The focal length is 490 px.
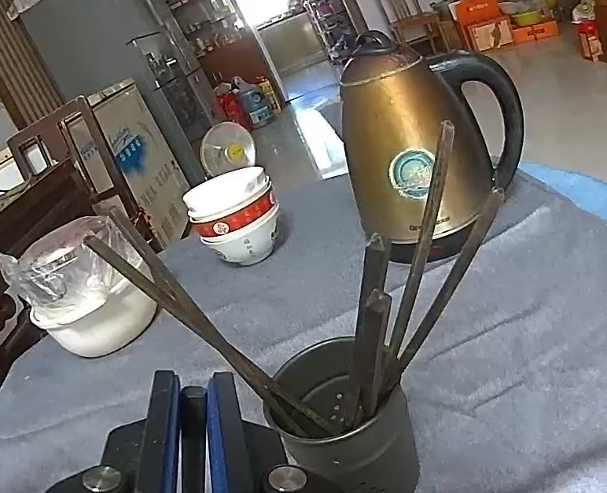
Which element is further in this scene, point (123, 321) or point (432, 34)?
point (432, 34)

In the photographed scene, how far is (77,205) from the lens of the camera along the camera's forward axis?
991 millimetres

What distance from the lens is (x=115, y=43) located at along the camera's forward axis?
103.12 inches

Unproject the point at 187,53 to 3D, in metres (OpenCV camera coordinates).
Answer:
(-0.924, -1.660, 3.810)

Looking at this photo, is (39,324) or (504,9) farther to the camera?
(504,9)

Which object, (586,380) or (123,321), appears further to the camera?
(123,321)

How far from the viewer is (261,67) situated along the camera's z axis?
4407 mm

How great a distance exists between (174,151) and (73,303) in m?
2.458

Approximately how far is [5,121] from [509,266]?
2.611 m

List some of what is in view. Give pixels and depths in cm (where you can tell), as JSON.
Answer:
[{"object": "kettle", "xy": [408, 167], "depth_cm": 47.1}, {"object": "held chopstick", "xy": [193, 489]}, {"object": "standing chopsticks", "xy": [419, 253]}]

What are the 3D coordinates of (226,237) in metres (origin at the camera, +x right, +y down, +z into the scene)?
(-0.098, -0.012, 0.608)

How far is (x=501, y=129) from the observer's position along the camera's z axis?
232.4 centimetres

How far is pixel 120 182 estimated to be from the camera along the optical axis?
1631 mm

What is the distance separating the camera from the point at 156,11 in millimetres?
3478

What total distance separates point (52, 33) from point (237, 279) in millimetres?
2792

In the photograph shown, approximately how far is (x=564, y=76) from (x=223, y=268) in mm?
2840

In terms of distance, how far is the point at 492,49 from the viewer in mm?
3671

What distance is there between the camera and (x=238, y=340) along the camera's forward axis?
20.16 inches
